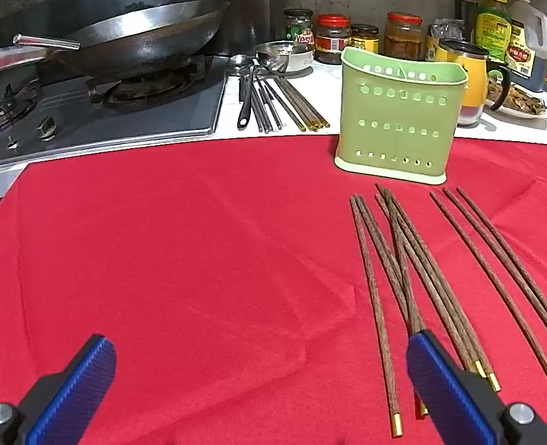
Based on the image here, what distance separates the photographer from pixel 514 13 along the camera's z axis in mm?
673

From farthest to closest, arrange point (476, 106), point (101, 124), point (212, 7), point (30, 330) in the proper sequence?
point (212, 7), point (101, 124), point (476, 106), point (30, 330)

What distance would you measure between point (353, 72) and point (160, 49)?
0.33 m

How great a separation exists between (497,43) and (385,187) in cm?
68.8

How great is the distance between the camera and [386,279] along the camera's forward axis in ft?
1.00

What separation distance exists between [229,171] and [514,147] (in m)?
0.45

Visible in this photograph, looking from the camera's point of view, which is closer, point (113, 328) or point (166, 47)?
point (113, 328)

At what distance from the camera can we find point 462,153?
46.5 cm

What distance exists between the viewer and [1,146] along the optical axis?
55.5 centimetres

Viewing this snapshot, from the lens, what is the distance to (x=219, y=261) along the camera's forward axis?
0.33 m

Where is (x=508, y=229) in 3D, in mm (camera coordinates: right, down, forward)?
(265, 5, 347)

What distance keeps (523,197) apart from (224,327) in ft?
1.31

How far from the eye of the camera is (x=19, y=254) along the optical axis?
0.34 meters

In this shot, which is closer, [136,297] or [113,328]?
[113,328]

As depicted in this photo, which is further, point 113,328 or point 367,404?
point 113,328

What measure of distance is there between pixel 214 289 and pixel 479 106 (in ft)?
1.67

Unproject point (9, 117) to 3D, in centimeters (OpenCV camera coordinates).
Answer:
(-58.9, -24.4, 63.2)

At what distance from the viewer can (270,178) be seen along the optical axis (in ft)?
1.38

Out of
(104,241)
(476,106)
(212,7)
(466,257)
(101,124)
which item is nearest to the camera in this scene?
(466,257)

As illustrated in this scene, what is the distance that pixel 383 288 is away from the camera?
29.8 centimetres

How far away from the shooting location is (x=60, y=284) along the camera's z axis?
12.08 inches

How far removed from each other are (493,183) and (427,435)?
0.34 meters

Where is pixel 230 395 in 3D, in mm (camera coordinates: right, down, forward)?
(-30, 121, 232)
